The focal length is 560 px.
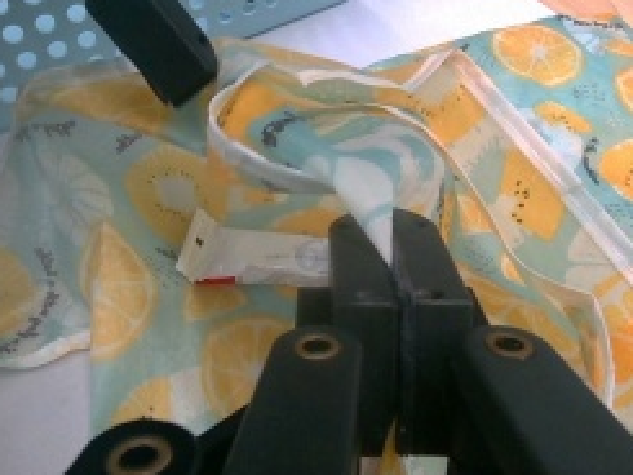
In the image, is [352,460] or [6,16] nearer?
[352,460]

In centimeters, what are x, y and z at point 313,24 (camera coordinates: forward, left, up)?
(34.0, 0.1, 13.0)

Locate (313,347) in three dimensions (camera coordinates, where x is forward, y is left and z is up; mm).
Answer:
(73, 0, -14)

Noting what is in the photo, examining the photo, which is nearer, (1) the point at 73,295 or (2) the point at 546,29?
(1) the point at 73,295

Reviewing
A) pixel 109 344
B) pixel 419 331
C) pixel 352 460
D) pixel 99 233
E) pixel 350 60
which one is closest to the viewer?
pixel 352 460

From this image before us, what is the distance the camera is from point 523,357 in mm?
69

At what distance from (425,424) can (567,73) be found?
11.19 inches

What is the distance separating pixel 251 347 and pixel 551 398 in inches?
6.98

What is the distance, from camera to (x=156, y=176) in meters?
0.230

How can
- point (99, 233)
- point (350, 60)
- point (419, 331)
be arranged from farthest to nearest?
point (350, 60) → point (99, 233) → point (419, 331)

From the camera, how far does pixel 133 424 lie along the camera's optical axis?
6.1 cm

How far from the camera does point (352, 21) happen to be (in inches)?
13.48

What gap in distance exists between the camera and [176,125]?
0.731ft

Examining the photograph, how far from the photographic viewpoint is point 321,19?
343mm

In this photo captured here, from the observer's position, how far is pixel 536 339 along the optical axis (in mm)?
73

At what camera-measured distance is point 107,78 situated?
0.228m

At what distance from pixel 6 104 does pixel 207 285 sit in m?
0.145

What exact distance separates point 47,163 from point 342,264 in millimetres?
193

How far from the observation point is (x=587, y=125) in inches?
11.29

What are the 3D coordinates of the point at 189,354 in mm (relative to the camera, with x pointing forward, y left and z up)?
(216, 48, -45)

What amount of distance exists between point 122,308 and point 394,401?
0.152 meters

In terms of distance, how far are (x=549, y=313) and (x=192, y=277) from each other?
14.1cm

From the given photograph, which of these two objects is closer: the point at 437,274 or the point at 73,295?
the point at 437,274
